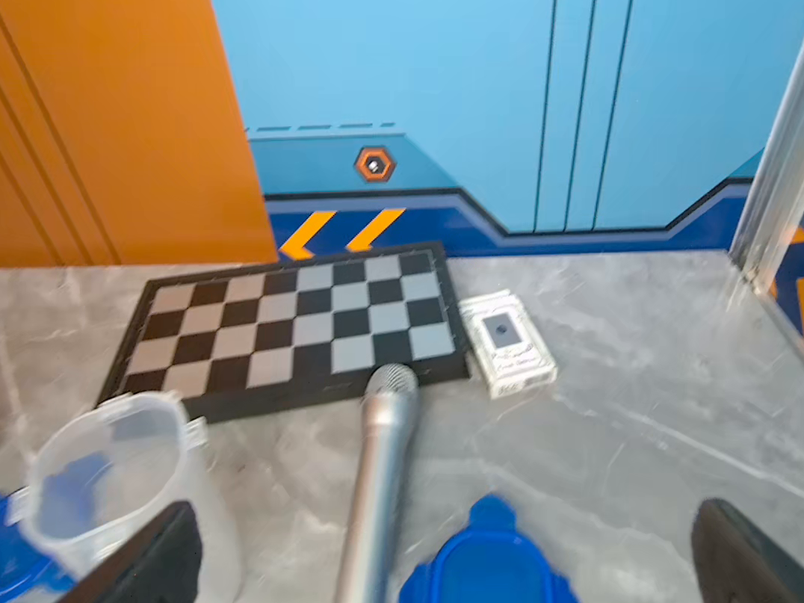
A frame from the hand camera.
Input: What do the fingertips have to move, sideways, up/down and forward/back, to reach the lid at 489,595?
Output: right 2.6 centimeters, down 24.8 centimeters and forward 13.2 centimeters
